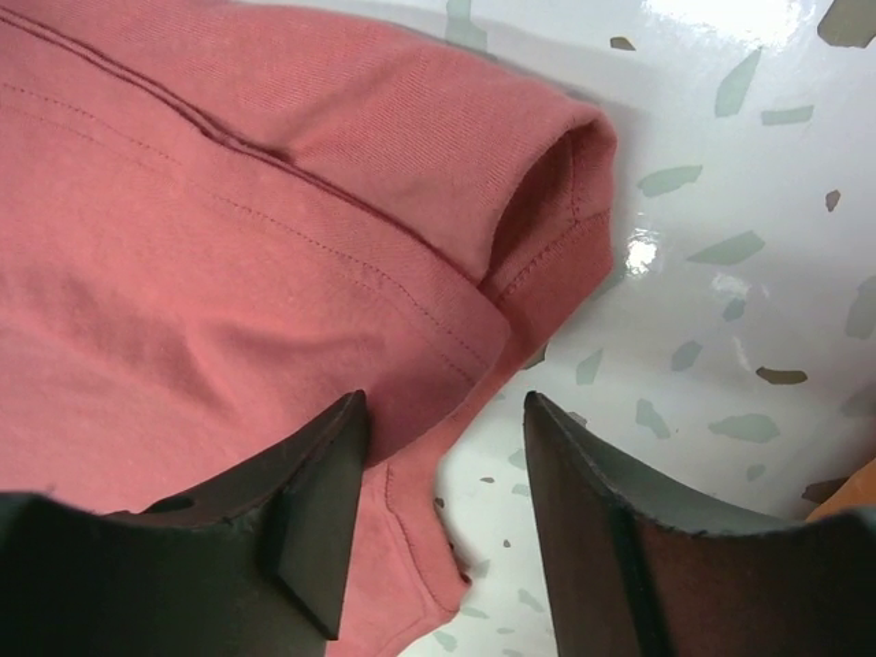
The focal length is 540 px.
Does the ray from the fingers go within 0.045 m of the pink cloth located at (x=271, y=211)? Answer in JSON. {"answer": false}
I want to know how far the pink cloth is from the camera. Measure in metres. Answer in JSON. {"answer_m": 0.147}
